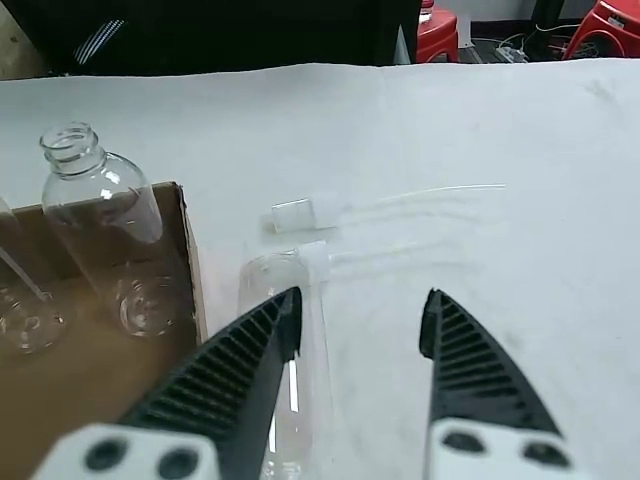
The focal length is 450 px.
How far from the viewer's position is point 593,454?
197 millimetres

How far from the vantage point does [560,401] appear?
0.214 m

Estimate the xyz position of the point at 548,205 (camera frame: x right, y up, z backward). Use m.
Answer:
(0.150, 0.024, -0.308)

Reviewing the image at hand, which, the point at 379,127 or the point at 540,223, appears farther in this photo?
the point at 379,127

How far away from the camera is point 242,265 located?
26.9cm

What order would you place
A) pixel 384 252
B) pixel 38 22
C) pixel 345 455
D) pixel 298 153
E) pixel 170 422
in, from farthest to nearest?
pixel 38 22 → pixel 298 153 → pixel 384 252 → pixel 345 455 → pixel 170 422

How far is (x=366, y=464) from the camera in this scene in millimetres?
194

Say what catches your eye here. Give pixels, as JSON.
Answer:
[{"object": "clear bottle", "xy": [291, 391]}, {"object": "box wall", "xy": [183, 250]}]

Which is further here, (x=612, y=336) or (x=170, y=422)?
(x=612, y=336)

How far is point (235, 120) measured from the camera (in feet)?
1.243

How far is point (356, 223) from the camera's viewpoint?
0.967ft

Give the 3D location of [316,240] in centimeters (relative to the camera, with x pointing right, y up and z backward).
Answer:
(-0.7, 0.0, -28.3)

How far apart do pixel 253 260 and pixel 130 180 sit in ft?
0.348

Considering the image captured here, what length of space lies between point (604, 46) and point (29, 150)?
129.8 cm

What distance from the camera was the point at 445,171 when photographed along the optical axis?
332 mm

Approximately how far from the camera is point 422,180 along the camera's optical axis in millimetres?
325

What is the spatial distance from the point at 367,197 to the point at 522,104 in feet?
0.616

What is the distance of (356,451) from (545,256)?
0.166m
